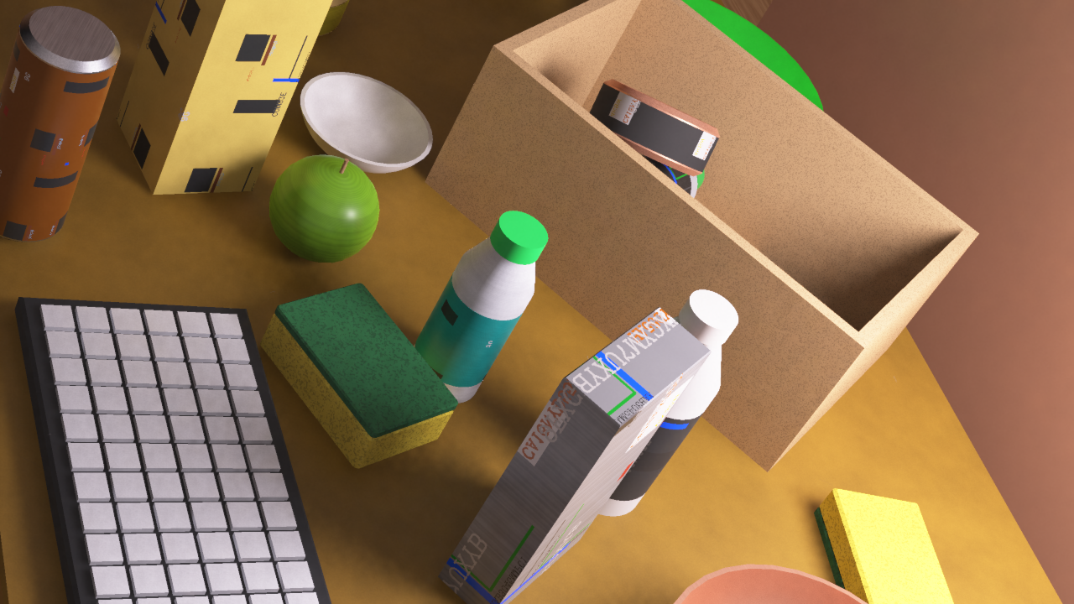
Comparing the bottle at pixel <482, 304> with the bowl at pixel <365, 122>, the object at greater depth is the bowl.
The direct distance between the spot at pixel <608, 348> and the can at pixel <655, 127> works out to 287 millimeters.
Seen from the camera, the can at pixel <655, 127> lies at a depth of 1125 millimeters.
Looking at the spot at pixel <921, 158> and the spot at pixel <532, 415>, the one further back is the spot at pixel <921, 158>.
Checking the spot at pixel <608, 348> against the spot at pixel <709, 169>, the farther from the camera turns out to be the spot at pixel <709, 169>.
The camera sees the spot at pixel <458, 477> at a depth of 1006 millimeters.
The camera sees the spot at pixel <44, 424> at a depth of 893 millimeters.
